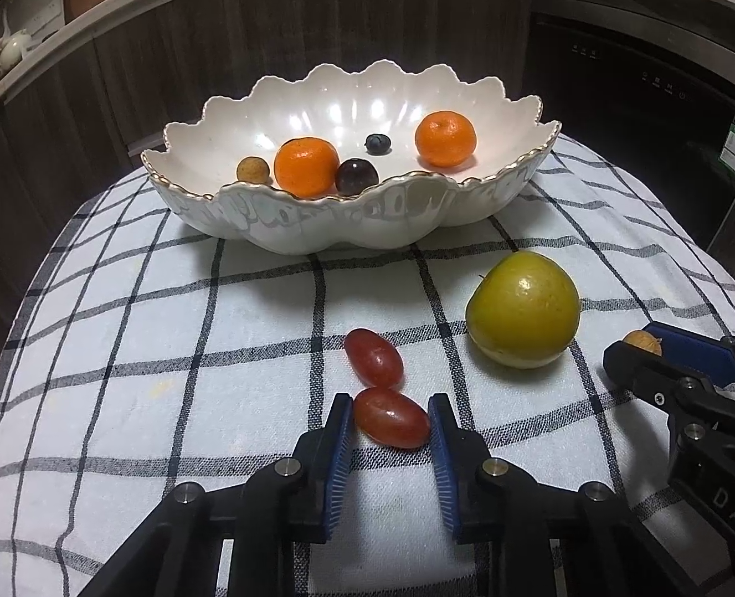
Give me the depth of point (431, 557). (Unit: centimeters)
About 8.6 cm from the camera.
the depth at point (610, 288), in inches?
Somewhere near 6.2 in.
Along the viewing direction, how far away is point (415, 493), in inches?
Point (415, 493) sits about 4.1 in away.
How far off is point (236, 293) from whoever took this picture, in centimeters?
The depth is 17.5 cm.
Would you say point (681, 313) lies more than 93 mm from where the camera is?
yes
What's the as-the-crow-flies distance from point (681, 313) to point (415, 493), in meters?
Close to 0.182 m.
